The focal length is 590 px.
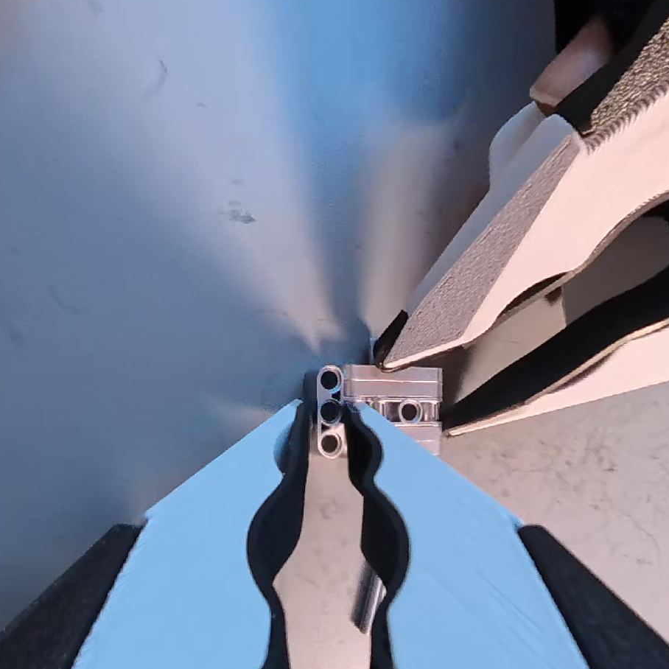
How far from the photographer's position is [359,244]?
16.9 cm

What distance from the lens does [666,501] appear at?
8.03 inches

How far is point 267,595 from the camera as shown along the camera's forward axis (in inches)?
3.02

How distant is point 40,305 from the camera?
0.136m

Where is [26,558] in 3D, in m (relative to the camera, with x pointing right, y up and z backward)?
(-0.070, -0.051, -0.126)

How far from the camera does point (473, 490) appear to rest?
0.333 ft

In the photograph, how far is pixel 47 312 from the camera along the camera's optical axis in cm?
13.6

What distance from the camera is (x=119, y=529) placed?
0.297 feet

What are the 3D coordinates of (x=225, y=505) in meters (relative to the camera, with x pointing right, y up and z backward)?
(-0.018, -0.029, -0.097)

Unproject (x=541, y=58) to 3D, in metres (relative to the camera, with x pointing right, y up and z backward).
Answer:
(0.061, 0.077, -0.199)

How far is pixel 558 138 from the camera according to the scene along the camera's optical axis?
12.4cm

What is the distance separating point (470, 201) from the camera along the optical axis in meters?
0.184
